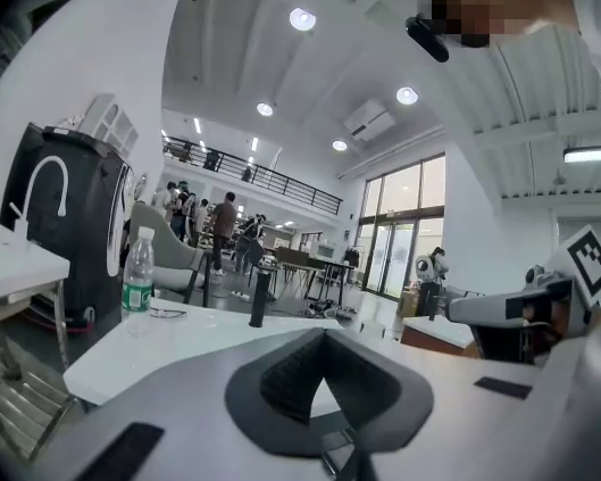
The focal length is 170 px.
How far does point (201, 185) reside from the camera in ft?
16.408

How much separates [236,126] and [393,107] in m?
4.987

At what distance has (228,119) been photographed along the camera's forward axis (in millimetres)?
4955

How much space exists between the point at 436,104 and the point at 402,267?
13.688 ft

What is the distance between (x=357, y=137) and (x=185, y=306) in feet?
20.542

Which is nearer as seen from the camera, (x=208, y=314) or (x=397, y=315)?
(x=208, y=314)

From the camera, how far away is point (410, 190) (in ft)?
14.782

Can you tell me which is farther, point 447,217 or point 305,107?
point 305,107

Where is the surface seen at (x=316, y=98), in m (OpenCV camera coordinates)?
(0.362, -4.272, 4.318)

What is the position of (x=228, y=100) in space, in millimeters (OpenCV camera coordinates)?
(-2339, -4354, 4425)

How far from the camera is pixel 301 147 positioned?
6.125 meters

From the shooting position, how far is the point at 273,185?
6.178 metres

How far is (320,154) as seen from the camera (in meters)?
6.338

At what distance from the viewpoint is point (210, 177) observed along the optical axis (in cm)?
507.8

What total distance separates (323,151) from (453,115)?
5.588 meters

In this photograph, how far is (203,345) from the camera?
0.327m

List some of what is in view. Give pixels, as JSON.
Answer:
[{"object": "bottle", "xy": [138, 276]}]

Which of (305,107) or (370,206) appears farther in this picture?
(370,206)
